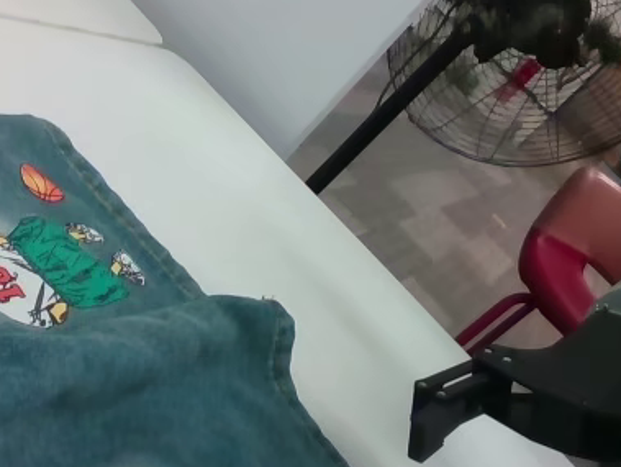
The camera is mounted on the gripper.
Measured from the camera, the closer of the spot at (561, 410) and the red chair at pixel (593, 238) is the spot at (561, 410).
